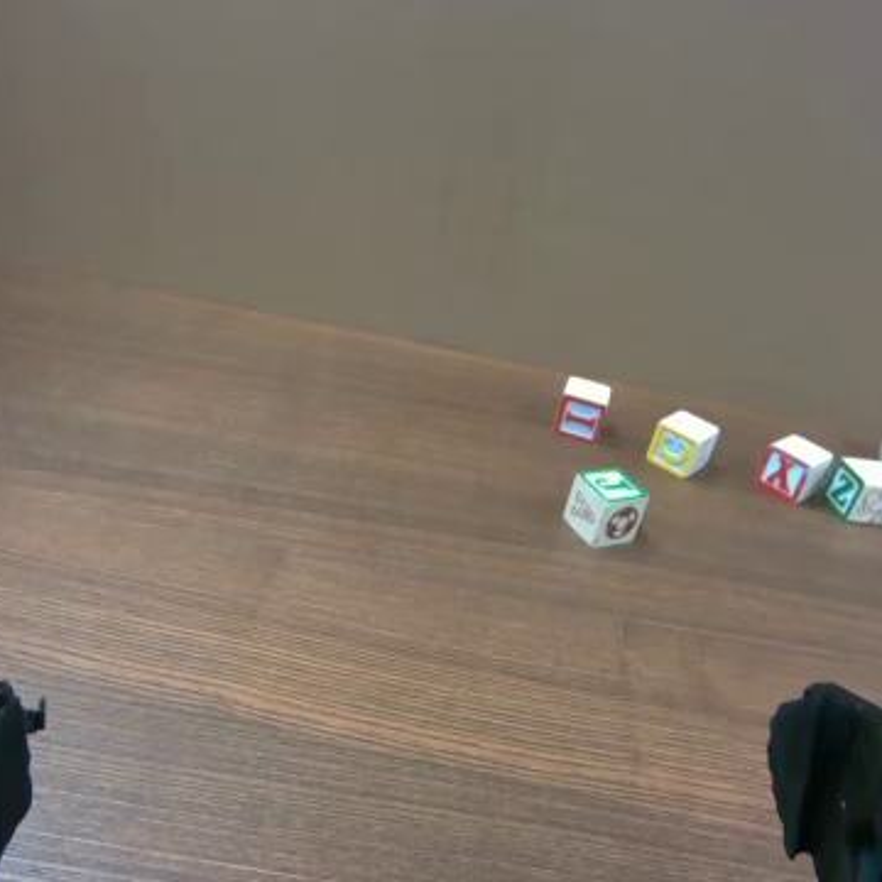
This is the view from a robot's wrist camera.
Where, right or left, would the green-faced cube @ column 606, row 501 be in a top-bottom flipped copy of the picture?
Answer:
right
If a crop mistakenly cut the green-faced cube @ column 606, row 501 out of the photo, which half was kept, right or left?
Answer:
left
